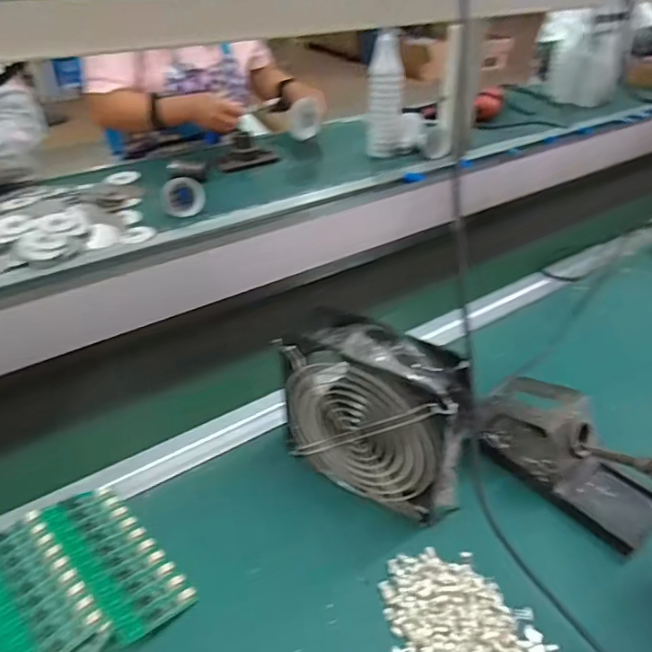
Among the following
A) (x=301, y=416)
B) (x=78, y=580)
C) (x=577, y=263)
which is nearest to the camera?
(x=78, y=580)

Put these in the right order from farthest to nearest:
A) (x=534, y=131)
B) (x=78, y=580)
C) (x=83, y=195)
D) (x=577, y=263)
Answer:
(x=534, y=131) → (x=83, y=195) → (x=577, y=263) → (x=78, y=580)

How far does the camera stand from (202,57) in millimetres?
1219

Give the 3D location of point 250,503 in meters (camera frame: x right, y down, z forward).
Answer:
(-0.067, 0.157, 0.468)

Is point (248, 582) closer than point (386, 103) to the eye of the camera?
Yes

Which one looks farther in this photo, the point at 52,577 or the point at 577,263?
the point at 577,263

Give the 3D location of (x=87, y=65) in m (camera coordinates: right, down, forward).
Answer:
(-0.519, -0.568, 1.152)

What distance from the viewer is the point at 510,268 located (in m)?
0.930

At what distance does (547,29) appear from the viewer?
212.8 cm

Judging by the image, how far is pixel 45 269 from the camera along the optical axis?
0.827 metres

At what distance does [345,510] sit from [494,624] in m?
0.146

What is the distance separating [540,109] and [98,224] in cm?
138.8

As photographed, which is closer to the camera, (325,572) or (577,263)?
(325,572)

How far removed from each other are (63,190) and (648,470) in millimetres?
1060

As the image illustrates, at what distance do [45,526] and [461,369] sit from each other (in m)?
0.353

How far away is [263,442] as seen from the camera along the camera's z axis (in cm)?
51.0

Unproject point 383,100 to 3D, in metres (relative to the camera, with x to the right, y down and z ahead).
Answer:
(0.133, -0.526, 1.232)

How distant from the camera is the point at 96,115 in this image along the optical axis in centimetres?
118.7

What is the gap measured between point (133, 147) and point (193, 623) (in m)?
1.263

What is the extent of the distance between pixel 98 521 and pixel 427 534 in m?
0.274

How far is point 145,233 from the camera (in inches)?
35.84

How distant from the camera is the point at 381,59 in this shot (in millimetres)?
1200

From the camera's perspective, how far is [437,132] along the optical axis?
4.095 ft
